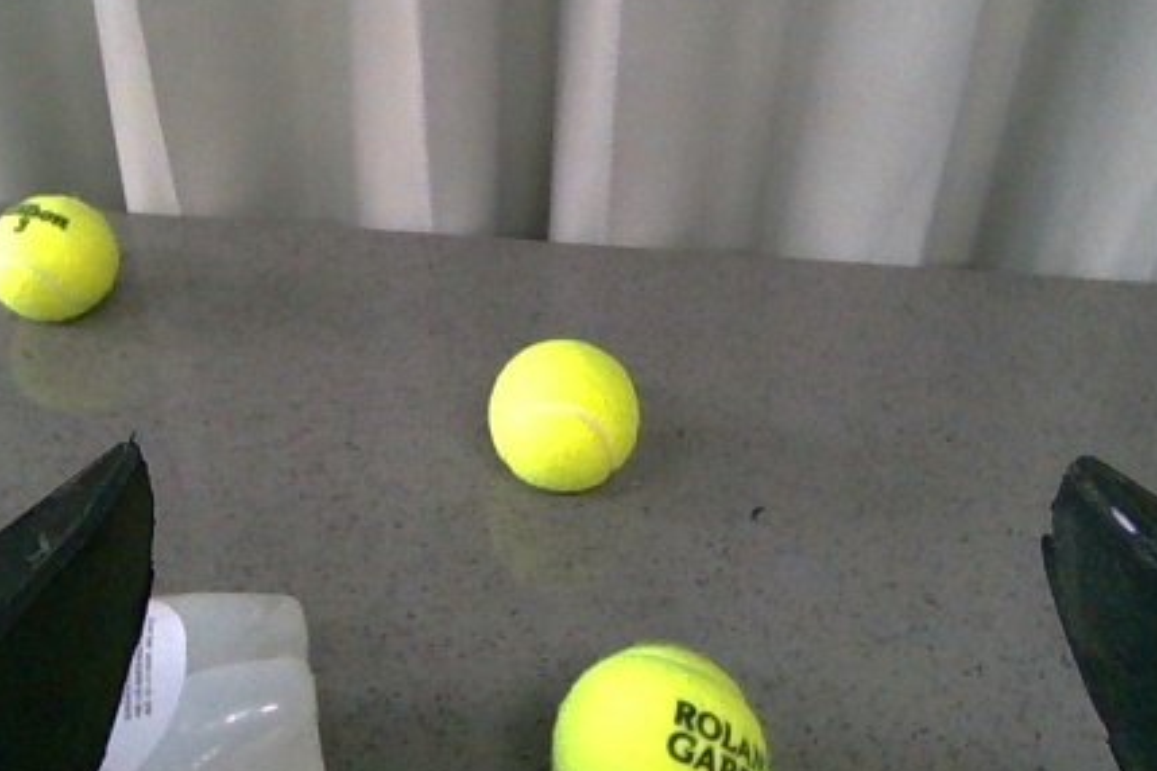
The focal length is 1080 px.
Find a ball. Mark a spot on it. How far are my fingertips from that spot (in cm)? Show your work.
Where the fingertips would meet: at (579, 480), depth ≈ 10.0 cm
Ball: at (659, 737), depth ≈ 31.7 cm
Forward = object depth − fingertip depth = 31.7 − 10.0 = 21.7 cm
Right of the fingertips ≈ 4.1 cm
Down from the fingertips ≈ 12.5 cm
Straight-line distance = √(forward² + right² + down²) = √(21.7² + 4.1² + 12.5²) = 25.4 cm
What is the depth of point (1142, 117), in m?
0.629
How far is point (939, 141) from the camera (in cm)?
63.6
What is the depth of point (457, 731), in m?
0.385
